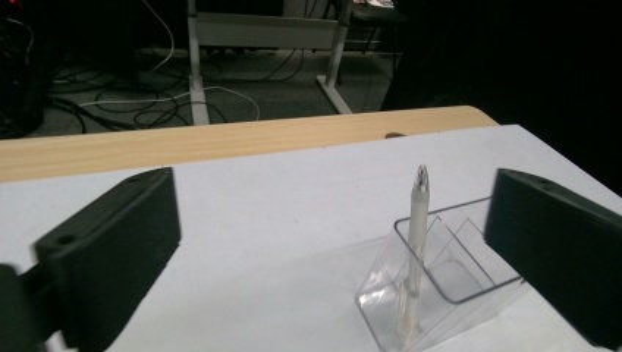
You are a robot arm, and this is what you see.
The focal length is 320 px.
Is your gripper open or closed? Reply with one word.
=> Open
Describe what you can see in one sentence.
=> A pale pen stands in a clear plastic holder on a white-covered table between my black gripper fingers, with cables and metal legs on the floor behind.
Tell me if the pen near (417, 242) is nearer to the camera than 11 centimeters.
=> Nope.
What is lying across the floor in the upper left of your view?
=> Those are tangled cables.
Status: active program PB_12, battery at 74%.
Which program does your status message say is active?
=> PB_12
